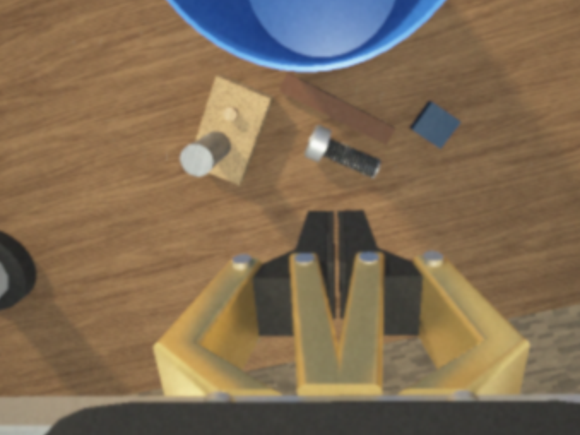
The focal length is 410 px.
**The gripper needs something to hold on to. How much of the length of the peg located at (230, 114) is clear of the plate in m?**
0.008

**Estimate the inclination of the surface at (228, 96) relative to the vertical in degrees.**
89

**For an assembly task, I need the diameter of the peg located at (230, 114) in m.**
0.011

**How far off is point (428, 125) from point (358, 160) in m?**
0.068

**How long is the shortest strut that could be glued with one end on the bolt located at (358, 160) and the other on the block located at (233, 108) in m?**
0.044

